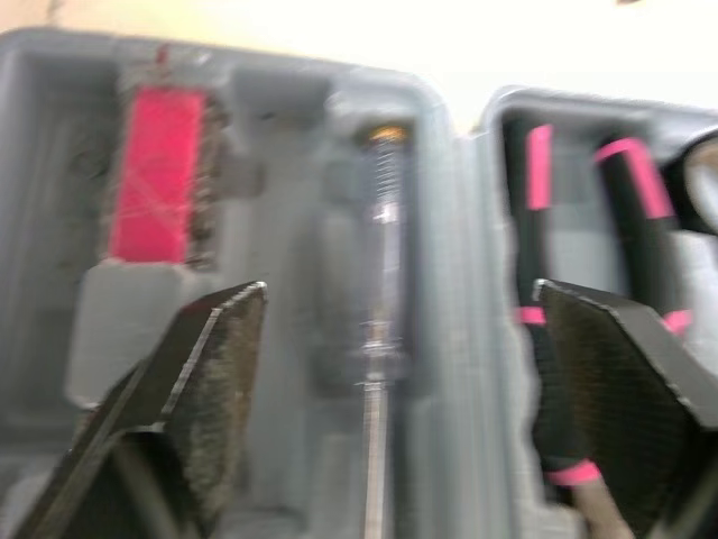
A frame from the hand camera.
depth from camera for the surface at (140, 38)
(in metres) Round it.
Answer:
0.11 m
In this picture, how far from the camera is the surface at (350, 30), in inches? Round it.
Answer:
6 in
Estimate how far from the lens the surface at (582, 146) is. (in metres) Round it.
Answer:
0.13 m
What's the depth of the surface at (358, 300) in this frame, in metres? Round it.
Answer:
0.11 m
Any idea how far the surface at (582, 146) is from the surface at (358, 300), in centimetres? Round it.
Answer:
8 cm
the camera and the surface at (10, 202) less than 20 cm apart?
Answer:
yes
